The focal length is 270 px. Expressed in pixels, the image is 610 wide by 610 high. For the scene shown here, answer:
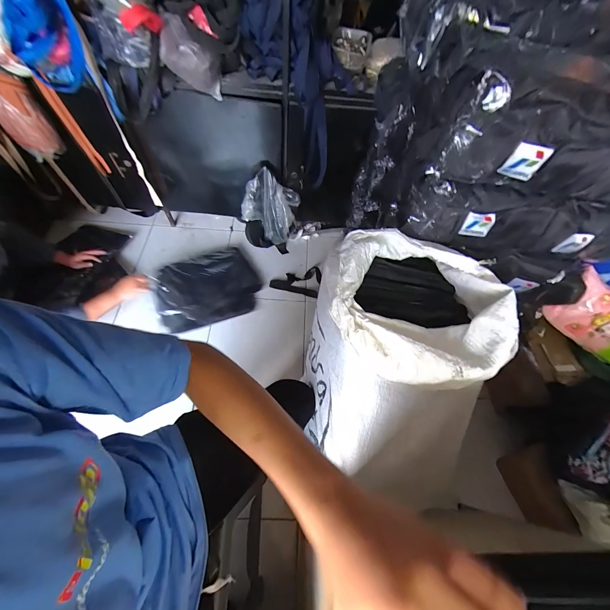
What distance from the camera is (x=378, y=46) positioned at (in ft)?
2.86

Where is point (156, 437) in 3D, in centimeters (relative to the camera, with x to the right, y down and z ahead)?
(-23.7, 21.2, 43.4)

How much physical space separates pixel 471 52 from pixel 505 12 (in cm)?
17.8

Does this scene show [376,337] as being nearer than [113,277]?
Yes

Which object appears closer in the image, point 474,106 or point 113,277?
point 474,106

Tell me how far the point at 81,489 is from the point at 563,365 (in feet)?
3.74

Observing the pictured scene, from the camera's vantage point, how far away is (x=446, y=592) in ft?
0.54

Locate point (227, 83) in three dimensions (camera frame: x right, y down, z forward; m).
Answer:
(-0.243, -0.691, 0.847)

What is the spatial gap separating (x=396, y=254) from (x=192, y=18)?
2.666 ft

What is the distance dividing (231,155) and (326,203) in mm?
541

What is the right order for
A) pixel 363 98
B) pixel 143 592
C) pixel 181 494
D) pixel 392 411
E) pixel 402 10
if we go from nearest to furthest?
pixel 143 592 < pixel 181 494 < pixel 392 411 < pixel 402 10 < pixel 363 98

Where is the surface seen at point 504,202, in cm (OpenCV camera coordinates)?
(40.2, -20.7, 54.6)

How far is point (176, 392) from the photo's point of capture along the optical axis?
0.30m

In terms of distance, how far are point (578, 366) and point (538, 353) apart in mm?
94

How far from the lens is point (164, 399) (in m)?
0.29

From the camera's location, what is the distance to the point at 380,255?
0.62 meters

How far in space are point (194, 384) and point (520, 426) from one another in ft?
3.96

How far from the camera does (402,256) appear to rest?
652mm

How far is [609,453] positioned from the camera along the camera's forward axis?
0.74 m

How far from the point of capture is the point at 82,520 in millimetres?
207

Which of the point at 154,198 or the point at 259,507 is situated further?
the point at 154,198

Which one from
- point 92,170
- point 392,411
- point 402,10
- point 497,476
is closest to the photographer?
point 392,411

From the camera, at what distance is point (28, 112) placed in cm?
84.7
